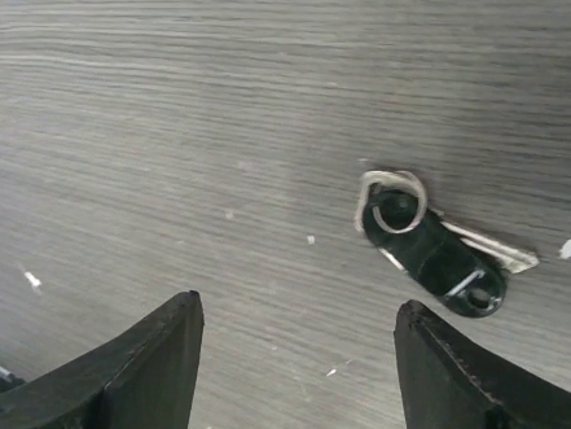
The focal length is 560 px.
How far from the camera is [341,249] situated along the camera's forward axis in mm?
183

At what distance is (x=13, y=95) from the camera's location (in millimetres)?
249

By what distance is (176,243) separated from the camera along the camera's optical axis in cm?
22.9

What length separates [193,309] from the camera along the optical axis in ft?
0.467

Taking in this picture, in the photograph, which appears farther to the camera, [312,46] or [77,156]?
[77,156]

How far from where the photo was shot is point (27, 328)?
0.345 meters

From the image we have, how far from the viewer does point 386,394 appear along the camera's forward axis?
19.9 centimetres

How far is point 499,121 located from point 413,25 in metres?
0.032

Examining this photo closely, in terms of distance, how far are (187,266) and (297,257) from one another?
2.29 inches

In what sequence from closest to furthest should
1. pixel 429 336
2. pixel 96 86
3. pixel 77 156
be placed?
pixel 429 336, pixel 96 86, pixel 77 156

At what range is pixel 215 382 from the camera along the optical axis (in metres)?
0.257

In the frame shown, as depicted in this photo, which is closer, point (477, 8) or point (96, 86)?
point (477, 8)

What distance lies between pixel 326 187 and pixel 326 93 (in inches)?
1.15

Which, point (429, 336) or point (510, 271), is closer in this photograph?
point (429, 336)

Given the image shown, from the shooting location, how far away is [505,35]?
0.130 m

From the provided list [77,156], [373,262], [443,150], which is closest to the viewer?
[443,150]

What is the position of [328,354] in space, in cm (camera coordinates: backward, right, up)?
(-20.6, 1.6, -5.2)

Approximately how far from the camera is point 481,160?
145mm

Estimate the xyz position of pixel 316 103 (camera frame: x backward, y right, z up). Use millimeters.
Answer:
(-165, 9, 32)

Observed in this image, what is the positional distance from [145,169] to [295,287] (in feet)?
0.246

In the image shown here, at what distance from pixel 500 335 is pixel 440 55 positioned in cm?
8.2

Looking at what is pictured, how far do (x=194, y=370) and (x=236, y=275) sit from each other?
0.075 m

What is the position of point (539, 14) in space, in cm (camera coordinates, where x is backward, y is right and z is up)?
(-12.4, 5.7, 4.4)
